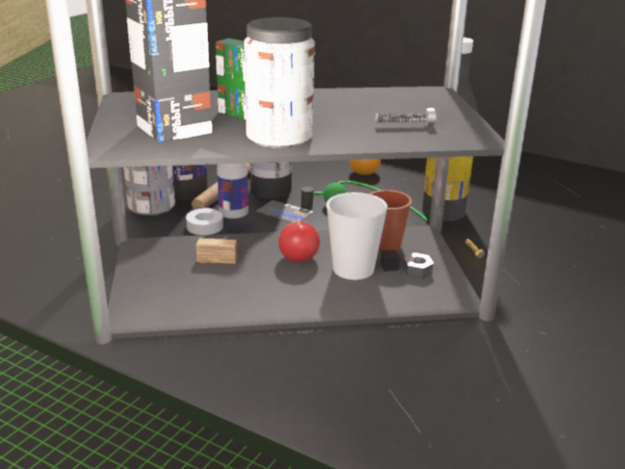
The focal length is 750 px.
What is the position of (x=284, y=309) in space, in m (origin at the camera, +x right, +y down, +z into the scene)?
(-0.038, 0.103, 1.028)

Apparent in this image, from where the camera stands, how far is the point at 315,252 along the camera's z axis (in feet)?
3.699

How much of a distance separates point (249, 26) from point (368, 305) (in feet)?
1.344

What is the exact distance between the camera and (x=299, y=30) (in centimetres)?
84.9

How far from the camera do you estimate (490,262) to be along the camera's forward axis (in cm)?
98.8

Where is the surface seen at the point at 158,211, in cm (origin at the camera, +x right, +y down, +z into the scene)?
(-26.3, -3.9, 128.5)

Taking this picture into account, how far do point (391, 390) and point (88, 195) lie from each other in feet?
1.387

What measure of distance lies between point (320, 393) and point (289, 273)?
0.265m

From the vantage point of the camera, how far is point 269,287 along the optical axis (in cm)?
107.8

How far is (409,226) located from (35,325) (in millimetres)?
606

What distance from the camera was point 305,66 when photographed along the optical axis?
870 millimetres

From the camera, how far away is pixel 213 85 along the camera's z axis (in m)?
1.959

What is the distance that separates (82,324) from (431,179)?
61.8 cm

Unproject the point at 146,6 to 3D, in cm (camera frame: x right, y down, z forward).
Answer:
(-18.5, -25.5, 84.2)

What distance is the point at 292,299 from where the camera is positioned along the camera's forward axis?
105.2cm

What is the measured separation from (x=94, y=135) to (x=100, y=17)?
0.658 feet

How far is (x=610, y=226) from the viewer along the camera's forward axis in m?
1.289

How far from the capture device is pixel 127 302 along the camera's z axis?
1.035 meters
